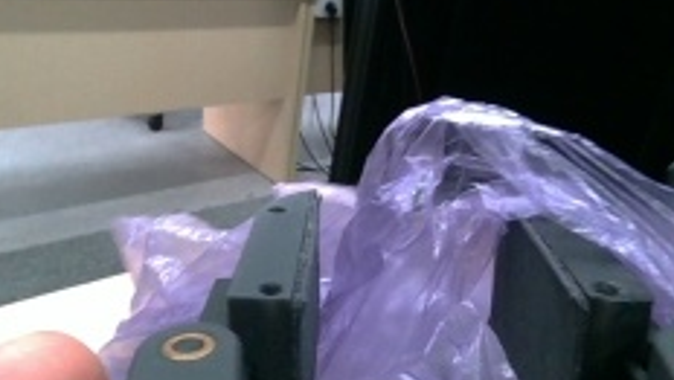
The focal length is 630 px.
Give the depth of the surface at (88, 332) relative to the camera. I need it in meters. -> ~0.493 m
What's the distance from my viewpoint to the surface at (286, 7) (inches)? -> ~77.5 in
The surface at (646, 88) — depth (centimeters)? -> ~120.4 cm
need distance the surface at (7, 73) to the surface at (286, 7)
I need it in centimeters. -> ~82.1 cm
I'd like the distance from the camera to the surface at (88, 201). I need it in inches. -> ~78.4 in
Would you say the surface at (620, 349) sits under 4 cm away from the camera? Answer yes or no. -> no
